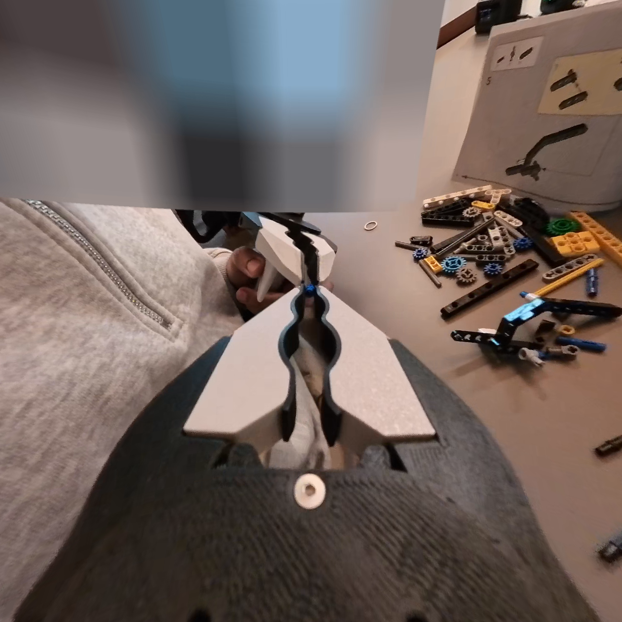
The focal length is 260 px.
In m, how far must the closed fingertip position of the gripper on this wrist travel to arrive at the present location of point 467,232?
0.21

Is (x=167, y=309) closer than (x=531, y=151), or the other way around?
(x=167, y=309)

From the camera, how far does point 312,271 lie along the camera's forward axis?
170 mm

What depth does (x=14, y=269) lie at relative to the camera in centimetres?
10.5

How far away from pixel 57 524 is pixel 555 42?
42.4cm

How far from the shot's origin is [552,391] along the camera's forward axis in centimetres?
17.3

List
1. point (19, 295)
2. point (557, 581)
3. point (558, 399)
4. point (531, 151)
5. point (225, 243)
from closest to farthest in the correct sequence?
point (557, 581)
point (19, 295)
point (558, 399)
point (531, 151)
point (225, 243)

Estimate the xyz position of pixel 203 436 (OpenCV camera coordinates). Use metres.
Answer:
(-0.026, 0.031, 0.064)

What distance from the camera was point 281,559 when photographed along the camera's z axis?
4.2 cm

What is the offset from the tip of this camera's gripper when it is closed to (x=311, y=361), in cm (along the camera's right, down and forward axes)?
(0.0, 6.6, 11.8)

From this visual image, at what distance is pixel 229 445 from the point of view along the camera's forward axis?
0.204ft

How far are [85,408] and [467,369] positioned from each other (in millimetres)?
233

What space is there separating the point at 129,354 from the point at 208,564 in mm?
122

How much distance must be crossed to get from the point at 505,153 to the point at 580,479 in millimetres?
291

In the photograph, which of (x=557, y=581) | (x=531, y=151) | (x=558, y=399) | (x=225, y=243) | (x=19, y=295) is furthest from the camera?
(x=225, y=243)

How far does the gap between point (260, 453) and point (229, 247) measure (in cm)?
148.1

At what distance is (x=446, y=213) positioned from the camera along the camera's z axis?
29.8 cm

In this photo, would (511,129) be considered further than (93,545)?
Yes

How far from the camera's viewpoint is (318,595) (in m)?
0.04

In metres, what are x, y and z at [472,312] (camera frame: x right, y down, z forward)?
(0.139, 0.002, 0.226)

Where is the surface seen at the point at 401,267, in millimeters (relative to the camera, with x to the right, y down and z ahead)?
(99, -47, 286)

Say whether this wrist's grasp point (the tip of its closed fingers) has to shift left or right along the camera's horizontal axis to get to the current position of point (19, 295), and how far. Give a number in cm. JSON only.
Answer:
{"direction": "left", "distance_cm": 11.6}

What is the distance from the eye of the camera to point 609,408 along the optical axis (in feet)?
0.52

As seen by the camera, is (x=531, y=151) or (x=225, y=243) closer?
(x=531, y=151)

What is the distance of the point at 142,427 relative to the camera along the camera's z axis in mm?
65

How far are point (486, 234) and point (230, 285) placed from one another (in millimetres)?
268

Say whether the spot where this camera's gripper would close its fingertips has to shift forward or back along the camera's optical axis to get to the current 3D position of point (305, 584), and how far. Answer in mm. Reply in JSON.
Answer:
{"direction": "back", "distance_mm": 113}
